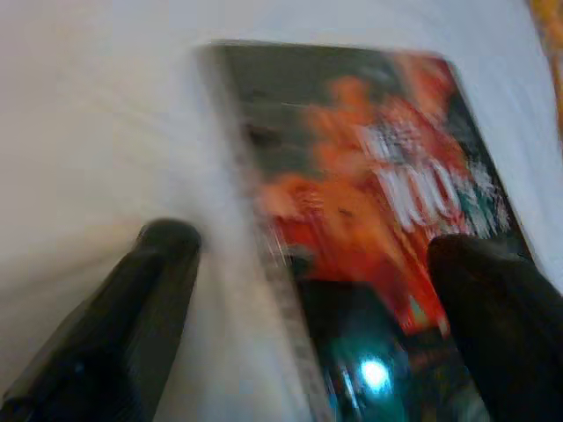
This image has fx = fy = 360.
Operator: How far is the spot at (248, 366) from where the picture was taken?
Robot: Depth: 9.9 centimeters.
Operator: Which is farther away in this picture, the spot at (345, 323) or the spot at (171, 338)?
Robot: That would be the spot at (345, 323).
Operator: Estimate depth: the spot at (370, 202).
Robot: 13.6 centimeters from the camera.
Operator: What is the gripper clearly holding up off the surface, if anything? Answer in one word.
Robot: Nothing
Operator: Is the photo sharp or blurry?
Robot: The photo is quite blurry.
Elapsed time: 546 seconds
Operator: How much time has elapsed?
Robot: The elapsed time is 546 seconds.
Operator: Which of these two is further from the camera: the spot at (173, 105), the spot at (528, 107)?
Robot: The spot at (528, 107) sits farther back.
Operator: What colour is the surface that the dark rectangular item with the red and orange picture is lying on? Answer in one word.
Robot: White
